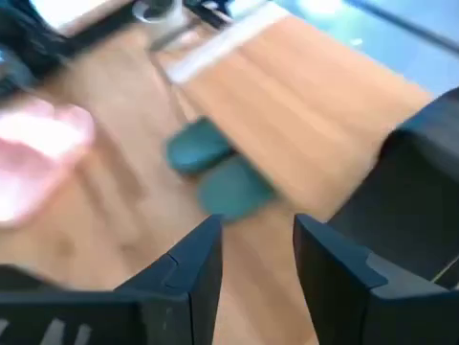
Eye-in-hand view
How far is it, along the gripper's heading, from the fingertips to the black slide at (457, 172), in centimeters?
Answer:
13.6 centimetres
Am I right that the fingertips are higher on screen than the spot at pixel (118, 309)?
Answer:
yes
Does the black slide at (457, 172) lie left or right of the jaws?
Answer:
right
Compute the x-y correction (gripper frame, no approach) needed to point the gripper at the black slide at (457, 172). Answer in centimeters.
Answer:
17.1 centimetres right / 3.1 centimetres down
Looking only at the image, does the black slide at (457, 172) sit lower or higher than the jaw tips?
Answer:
higher
